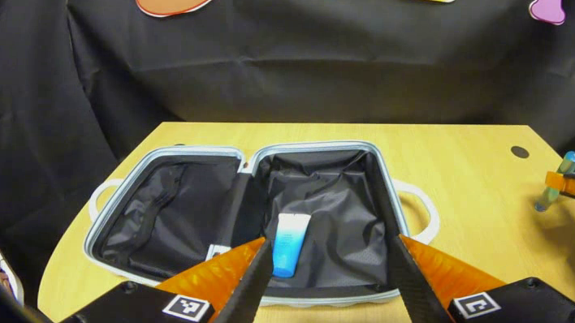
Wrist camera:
* **greater camera distance (the spot at pixel (384, 207), the spot at pixel (450, 113)):** The spot at pixel (450, 113)
* **the spot at pixel (365, 169)-the spot at pixel (453, 119) closer to camera:** The spot at pixel (365, 169)
* **the spot at pixel (450, 113) / the spot at pixel (384, 207) distance:** 40.4 cm
* **nearer item, the spot at pixel (523, 225) vs the spot at pixel (364, 5):** The spot at pixel (523, 225)
* **true distance the spot at pixel (405, 108) to the spot at pixel (364, 5):** 29.7 cm
* **the spot at pixel (405, 108) depth:** 56.9 cm
* **distance from the spot at pixel (365, 169) to the spot at pixel (523, 225):** 32.1 cm
